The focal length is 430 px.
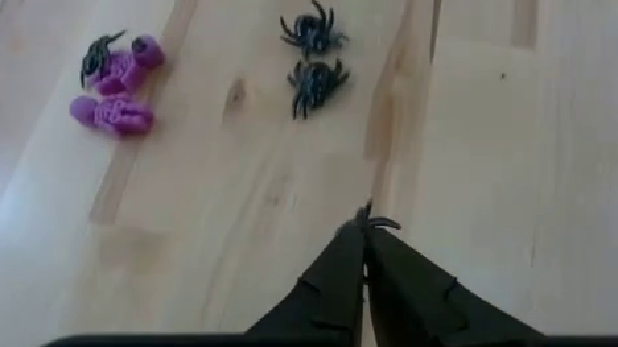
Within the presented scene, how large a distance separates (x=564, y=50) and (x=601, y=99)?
27mm

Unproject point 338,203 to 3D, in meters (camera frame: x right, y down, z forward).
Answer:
(0.012, 0.012, 0.169)

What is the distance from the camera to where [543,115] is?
17.1cm

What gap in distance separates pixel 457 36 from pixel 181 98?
0.13 metres

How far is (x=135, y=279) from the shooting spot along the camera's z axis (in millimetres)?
170

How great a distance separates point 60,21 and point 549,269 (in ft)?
0.83

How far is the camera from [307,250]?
16.5 cm

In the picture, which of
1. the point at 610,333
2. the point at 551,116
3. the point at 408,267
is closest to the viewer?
the point at 408,267

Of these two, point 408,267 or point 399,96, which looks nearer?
point 408,267

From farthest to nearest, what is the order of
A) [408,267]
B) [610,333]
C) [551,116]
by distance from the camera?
[551,116]
[610,333]
[408,267]

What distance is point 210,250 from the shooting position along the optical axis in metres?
0.17

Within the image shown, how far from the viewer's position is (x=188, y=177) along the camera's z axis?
0.18 metres

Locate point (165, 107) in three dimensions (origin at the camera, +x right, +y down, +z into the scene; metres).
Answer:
(-0.065, -0.030, 0.196)

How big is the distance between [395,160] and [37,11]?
20.3 cm

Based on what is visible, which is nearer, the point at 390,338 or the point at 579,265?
the point at 390,338

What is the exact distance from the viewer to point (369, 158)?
174mm

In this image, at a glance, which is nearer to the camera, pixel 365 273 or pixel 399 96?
pixel 365 273

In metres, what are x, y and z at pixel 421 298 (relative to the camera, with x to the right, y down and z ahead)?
(0.018, 0.020, 0.068)

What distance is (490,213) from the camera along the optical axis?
16.0 centimetres

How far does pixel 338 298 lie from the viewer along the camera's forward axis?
68mm

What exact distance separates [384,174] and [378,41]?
0.213 feet

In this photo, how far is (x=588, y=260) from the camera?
14.9 centimetres

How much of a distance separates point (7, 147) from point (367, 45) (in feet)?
0.56
